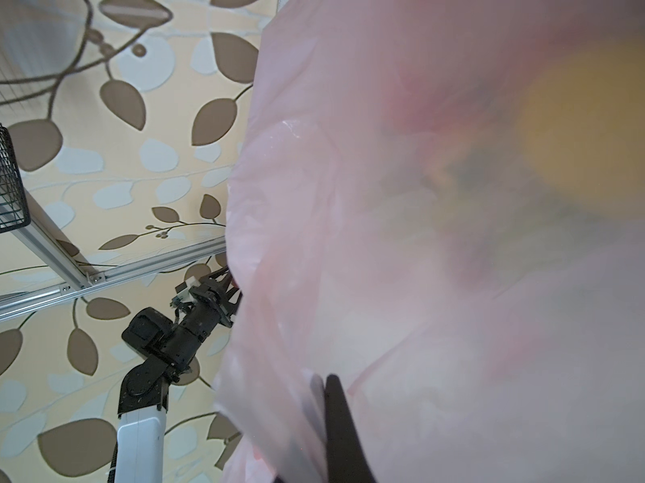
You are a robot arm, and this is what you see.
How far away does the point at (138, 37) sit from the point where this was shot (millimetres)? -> approx. 349mm
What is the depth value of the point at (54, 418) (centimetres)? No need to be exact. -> approx. 59cm
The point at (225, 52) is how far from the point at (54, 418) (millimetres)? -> approx. 781mm
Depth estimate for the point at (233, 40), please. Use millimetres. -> approx. 404mm
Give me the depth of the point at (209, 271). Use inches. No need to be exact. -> approx. 33in
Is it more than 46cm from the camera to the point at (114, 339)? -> yep
